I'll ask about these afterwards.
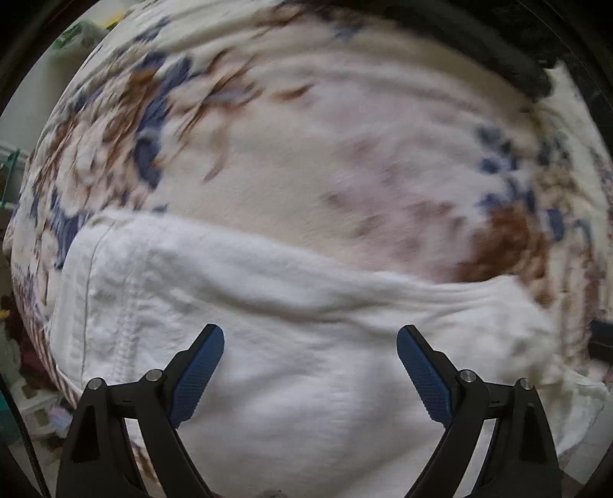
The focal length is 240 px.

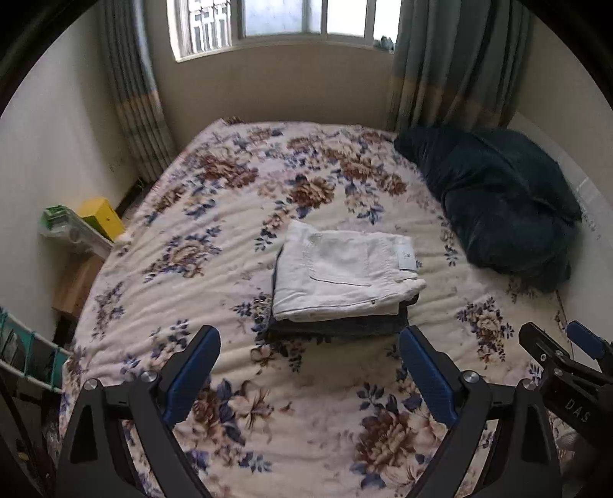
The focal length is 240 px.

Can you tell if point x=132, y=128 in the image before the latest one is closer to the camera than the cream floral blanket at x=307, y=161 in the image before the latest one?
No.

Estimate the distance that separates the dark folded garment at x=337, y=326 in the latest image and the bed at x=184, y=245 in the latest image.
Roughly 19.2 in in a straight line.

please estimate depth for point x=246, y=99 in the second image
46.1 in or so.

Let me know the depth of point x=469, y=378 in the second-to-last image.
2.5 in, roughly.

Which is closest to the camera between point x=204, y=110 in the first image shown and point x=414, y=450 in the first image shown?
It's point x=414, y=450 in the first image shown.

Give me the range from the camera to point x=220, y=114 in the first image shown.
It's roughly 7.3 in from the lens.

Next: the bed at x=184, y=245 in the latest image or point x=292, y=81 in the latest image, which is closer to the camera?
Closer: the bed at x=184, y=245 in the latest image

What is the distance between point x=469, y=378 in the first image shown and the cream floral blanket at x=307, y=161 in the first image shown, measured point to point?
About 7.0 in apart.

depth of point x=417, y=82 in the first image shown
Estimated at 6.2 in.

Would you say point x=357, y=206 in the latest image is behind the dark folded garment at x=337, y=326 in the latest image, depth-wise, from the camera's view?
Yes.

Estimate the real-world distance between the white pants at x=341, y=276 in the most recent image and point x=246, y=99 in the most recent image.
Looks like 54.1 in.

